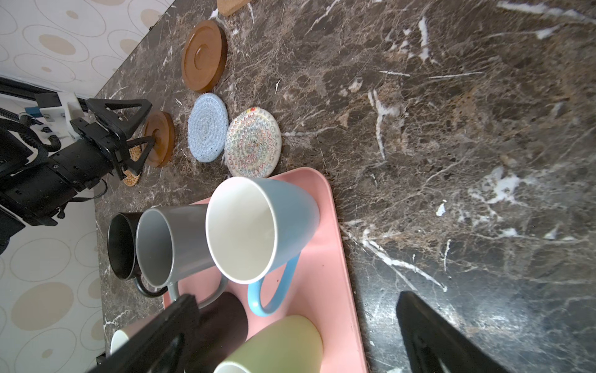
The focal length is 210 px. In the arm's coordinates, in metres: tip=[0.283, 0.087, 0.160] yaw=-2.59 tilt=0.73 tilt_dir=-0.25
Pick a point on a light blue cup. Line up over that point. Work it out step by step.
Light blue cup: pixel (261, 220)
Where the gripper would land: (369, 239)
Offset right in the picture ≈ -0.108 m
Offset up in the picture ≈ 0.018 m
Picture right, in the arm's axes = (cos(yaw), sin(yaw)) = (cos(-2.59), sin(-2.59)) = (-0.852, -0.524)
Picture up, in the arm's axes = (-sin(yaw), cos(yaw)) = (0.524, -0.852)
Move = offset right × picture right + offset up × picture up = -0.108 × (-0.852, -0.524) + 0.018 × (0.524, -0.852) = (0.101, 0.041) m
Goal = tip + move = (0.283, 0.087) + (0.101, 0.041) = (0.384, 0.128) m
Distance to move = √(0.101² + 0.041²) = 0.109 m
Lined up before moving (within 0.02 m)? 0.109 ≥ 0.02, so no
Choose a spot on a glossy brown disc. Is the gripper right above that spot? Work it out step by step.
Glossy brown disc: pixel (205, 48)
Where the gripper would land: (369, 239)
Offset right in the picture ≈ -0.262 m
Offset up in the picture ≈ 0.277 m
Picture right, in the arm's axes = (cos(yaw), sin(yaw)) = (cos(-2.59), sin(-2.59)) = (-0.852, -0.524)
Picture up, in the arm's axes = (-sin(yaw), cos(yaw)) = (0.524, -0.852)
Move = offset right × picture right + offset up × picture up = -0.262 × (-0.852, -0.524) + 0.277 × (0.524, -0.852) = (0.368, -0.099) m
Goal = tip + move = (0.283, 0.087) + (0.368, -0.099) = (0.651, -0.012) m
Distance to move = √(0.368² + (-0.099)²) = 0.381 m
Lined up (within 0.02 m)? 0.381 ≥ 0.02, so no
